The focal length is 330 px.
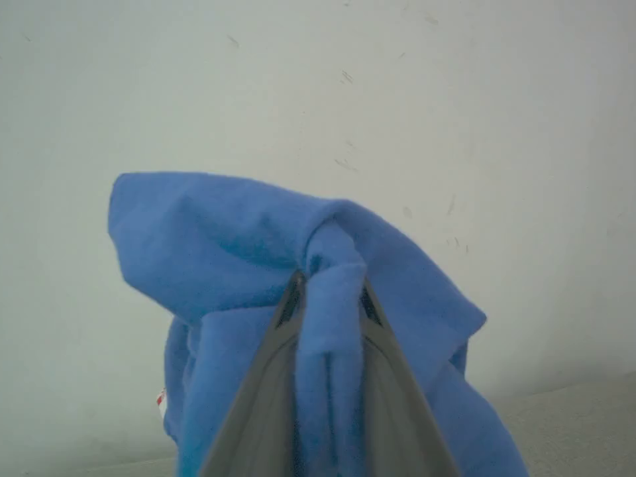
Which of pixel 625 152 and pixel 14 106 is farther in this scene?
pixel 625 152

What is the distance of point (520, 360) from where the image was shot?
0.540m

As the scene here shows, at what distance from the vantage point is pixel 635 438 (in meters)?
0.375

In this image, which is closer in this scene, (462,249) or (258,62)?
(258,62)

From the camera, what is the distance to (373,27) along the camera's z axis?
346 millimetres

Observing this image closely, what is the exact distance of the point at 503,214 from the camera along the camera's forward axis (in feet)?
1.428

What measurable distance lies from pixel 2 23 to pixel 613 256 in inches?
33.05

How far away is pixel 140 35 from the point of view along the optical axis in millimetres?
337

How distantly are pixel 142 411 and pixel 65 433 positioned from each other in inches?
5.06

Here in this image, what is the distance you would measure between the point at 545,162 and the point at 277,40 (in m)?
0.370

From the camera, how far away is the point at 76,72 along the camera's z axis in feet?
1.131

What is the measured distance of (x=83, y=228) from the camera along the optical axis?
40.4 cm

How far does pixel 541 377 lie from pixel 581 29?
1.810 feet

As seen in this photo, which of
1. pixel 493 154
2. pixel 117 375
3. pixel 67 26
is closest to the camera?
pixel 67 26

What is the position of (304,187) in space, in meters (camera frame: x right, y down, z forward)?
(-0.017, -0.061, 0.403)

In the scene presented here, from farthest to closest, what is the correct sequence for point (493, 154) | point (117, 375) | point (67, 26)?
point (117, 375)
point (493, 154)
point (67, 26)

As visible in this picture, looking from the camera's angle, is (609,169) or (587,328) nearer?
(609,169)

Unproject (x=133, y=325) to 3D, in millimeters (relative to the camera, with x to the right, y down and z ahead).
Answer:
(-248, 118, 456)

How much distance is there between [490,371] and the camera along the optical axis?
542 mm

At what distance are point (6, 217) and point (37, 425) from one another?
0.335m

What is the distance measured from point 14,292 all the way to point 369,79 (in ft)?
1.682

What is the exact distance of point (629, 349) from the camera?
0.560 meters

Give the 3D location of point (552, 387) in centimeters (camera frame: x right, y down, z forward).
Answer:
(43.2, 27.8, 57.2)
